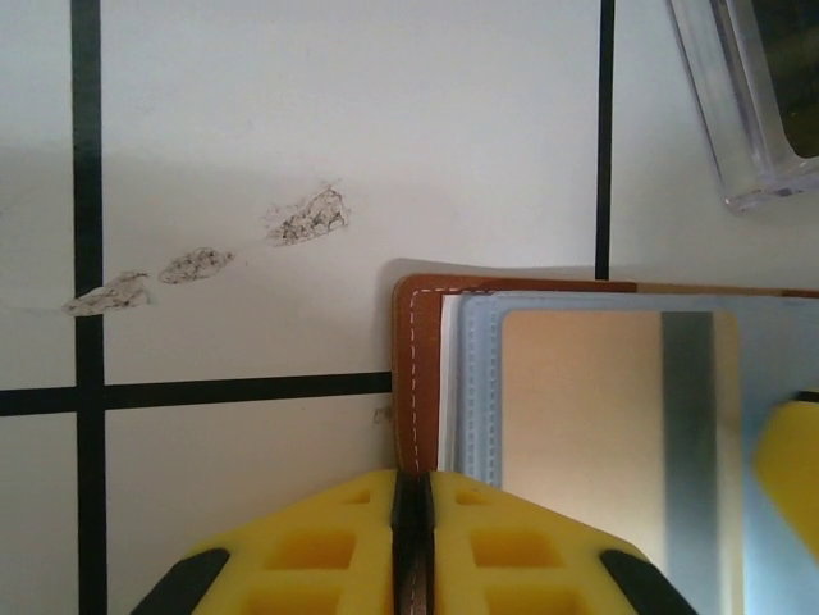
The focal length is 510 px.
### Is the miss distance between the gripper's straight path and the card holder @ (410,372) at most 1.8 inches? (Y/N)
Y.

### After the gripper moves 0.9 inches in its pointing direction, are the fingertips beyond the point level with the tan credit card @ (576,423)? (Y/N)
Y.

### Going by the image alone, is the tan credit card @ (576,423) on the right or the left of the card holder @ (410,372)?
right

